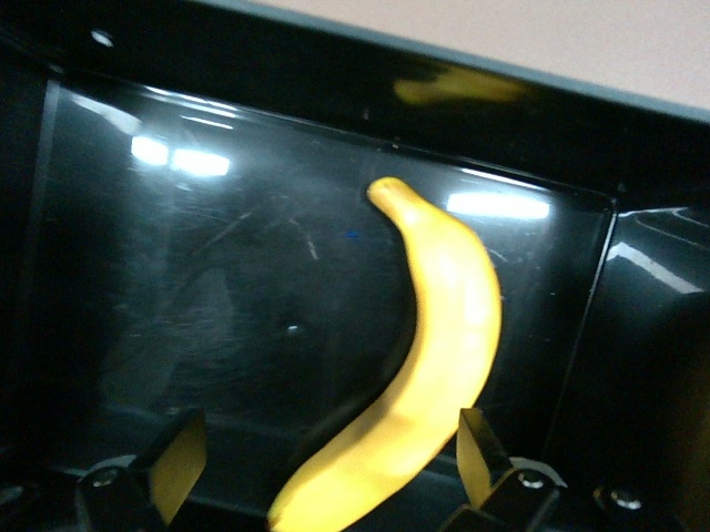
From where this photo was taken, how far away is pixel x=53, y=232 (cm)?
About 22.5 centimetres.
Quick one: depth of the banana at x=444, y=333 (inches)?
I'd estimate 7.5 inches.
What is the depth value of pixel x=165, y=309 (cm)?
I'd estimate 22.9 centimetres.
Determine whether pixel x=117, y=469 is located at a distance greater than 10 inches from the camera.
no
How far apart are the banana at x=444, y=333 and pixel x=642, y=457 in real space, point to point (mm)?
Around 101 millimetres, point to point.
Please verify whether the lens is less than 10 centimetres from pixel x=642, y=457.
no
